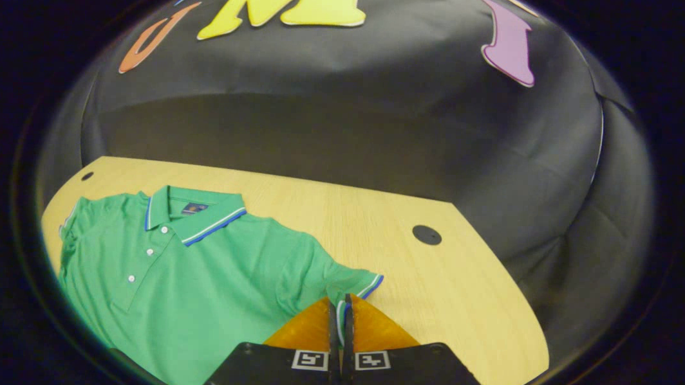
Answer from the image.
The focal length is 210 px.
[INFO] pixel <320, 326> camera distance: 0.090 m
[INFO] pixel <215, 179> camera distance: 0.355 m
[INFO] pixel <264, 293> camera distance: 0.161 m
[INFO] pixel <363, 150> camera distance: 0.371 m
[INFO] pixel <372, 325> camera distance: 0.091 m
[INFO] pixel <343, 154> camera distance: 0.378 m
